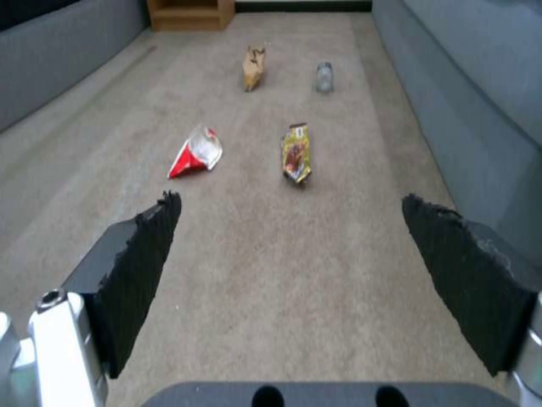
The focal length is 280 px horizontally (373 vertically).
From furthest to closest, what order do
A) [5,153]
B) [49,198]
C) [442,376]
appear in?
[5,153] > [49,198] > [442,376]

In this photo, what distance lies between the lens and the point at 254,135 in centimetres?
77.1

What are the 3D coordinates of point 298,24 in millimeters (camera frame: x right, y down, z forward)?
(143, -740, 1491)

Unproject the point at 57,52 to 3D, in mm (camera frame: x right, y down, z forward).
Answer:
(-764, -407, 965)

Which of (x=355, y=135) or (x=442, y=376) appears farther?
(x=355, y=135)

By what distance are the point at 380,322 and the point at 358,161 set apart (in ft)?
1.122

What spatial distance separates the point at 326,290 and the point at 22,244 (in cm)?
58.9

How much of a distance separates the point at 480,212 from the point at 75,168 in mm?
898

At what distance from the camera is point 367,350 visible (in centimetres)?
38.9

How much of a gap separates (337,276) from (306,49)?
0.971 m

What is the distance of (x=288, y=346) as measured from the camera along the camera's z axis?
15.63 inches

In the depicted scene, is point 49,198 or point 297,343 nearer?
point 297,343

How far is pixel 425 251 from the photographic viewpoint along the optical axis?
0.361ft

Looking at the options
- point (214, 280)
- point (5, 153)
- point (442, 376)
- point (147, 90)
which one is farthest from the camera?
point (147, 90)

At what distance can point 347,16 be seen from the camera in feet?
5.107

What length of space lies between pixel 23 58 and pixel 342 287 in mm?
1086

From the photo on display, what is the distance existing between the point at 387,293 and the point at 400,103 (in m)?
0.587

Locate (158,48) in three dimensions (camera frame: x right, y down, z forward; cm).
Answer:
(-54.5, -56.3, 130.6)

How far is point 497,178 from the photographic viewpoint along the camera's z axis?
44.0cm

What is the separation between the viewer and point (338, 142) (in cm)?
73.6

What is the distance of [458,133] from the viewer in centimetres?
55.8

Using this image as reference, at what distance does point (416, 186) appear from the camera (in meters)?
0.613
